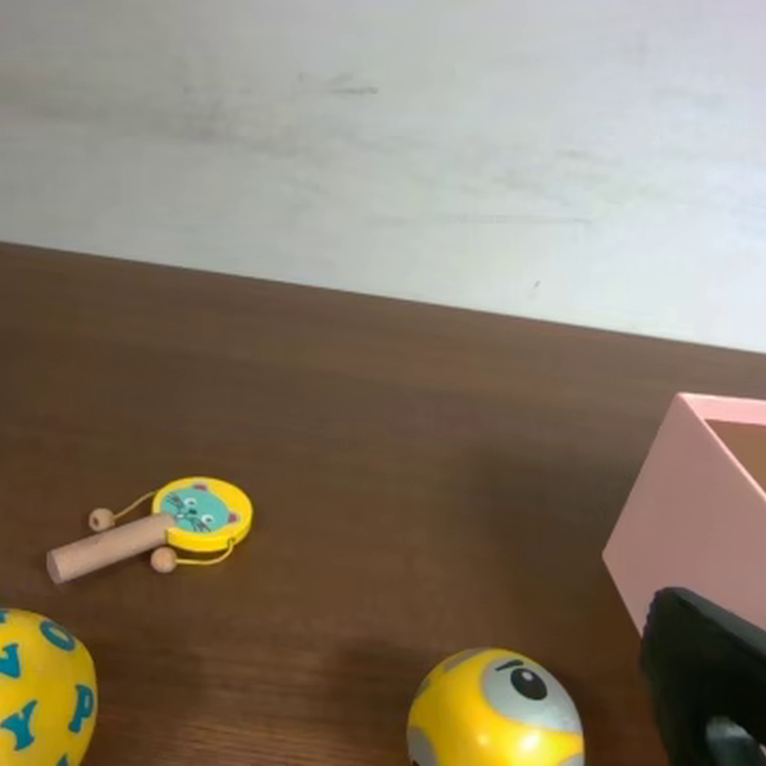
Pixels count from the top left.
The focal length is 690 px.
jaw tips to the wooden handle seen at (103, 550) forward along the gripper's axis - 17 cm
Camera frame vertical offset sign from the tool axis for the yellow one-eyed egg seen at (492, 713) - down
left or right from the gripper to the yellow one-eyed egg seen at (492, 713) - right
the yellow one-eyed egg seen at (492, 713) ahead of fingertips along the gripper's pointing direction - 8 cm
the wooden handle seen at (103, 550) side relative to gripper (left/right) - left
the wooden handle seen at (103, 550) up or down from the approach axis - down
